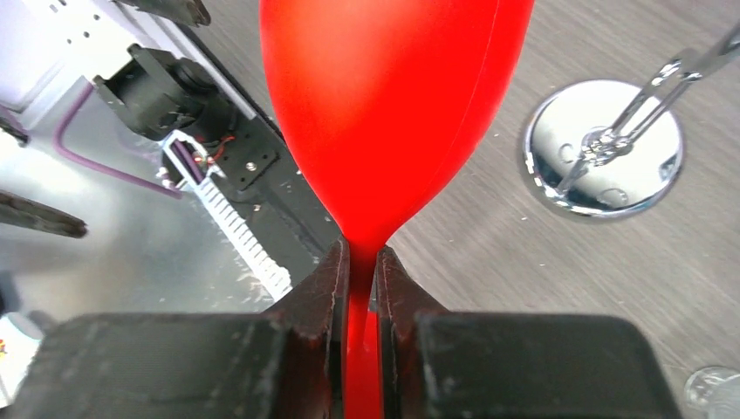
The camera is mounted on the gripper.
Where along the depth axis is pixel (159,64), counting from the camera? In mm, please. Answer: 354
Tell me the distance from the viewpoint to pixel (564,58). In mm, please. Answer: 405
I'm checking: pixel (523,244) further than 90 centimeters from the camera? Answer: nope
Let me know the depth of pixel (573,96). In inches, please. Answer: 15.0
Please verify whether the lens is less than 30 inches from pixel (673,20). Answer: yep
